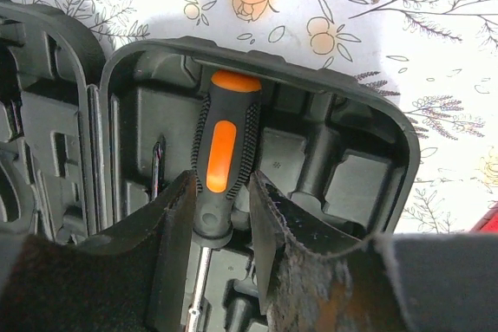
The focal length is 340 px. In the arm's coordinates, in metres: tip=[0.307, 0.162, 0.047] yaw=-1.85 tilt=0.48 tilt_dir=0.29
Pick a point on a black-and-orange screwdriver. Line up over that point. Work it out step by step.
Black-and-orange screwdriver: at (225, 141)
Where the gripper would land: (227, 166)
Gap right in the image ~ -0.001 m
Gap up in the image ~ 0.012 m
Image right, in the arm's axes = (cos(yaw), sin(yaw)) = (cos(-1.85), sin(-1.85)) = (-0.276, -0.961)
Image up, in the arm's axes = (-sin(yaw), cos(yaw)) = (0.961, -0.276)
Move = gap right * image right + gap up * image up = -0.001 * (-0.276, -0.961) + 0.012 * (0.961, -0.276) = (0.012, -0.002) m
New position = tip + move = (0.307, 0.162) + (0.012, -0.002) = (0.319, 0.160) m
Length of the move = sqrt(0.012**2 + (-0.002)**2) = 0.012 m
Lined up before moving (within 0.02 m)? 0.012 < 0.02, so yes
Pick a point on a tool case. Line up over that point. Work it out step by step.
Tool case: at (53, 126)
Where the gripper would land: (227, 166)
Gap right in the image ~ -0.101 m
Gap up in the image ~ 0.003 m
Image right, in the arm's axes = (cos(yaw), sin(yaw)) = (cos(-1.85), sin(-1.85)) = (-0.276, -0.961)
Image up, in the arm's axes = (-sin(yaw), cos(yaw)) = (0.961, -0.276)
Move = gap right * image right + gap up * image up = -0.101 * (-0.276, -0.961) + 0.003 * (0.961, -0.276) = (0.031, 0.096) m
New position = tip + move = (0.307, 0.162) + (0.031, 0.096) = (0.338, 0.258) m
Length of the move = sqrt(0.031**2 + 0.096**2) = 0.101 m
Lined up before moving (within 0.02 m)? 0.101 >= 0.02, so no
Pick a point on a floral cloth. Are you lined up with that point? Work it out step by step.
Floral cloth: at (389, 4)
Where the gripper would land: (227, 166)
Gap right in the image ~ 0.061 m
Gap up in the image ~ 0.068 m
Image right, in the arm's axes = (cos(yaw), sin(yaw)) = (cos(-1.85), sin(-1.85)) = (-0.276, -0.961)
Image up, in the arm's axes = (-sin(yaw), cos(yaw)) = (0.961, -0.276)
Move = gap right * image right + gap up * image up = 0.061 * (-0.276, -0.961) + 0.068 * (0.961, -0.276) = (0.049, -0.077) m
New position = tip + move = (0.307, 0.162) + (0.049, -0.077) = (0.356, 0.085) m
Length of the move = sqrt(0.049**2 + (-0.077)**2) = 0.091 m
Lined up (within 0.02 m)? 0.091 >= 0.02, so no
